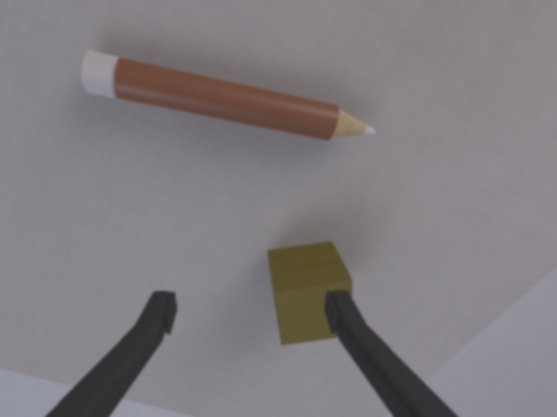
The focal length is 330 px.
Let me know the depth of the cube at pixel (306, 289). (in centimetres) Digits only.
17.0

The marker at pixel (215, 98) and the surface at (320, 316): which is further from the camera?
surface at (320, 316)

Say the depth of the surface at (453, 198). (in centimetres) Digits only.
20.7

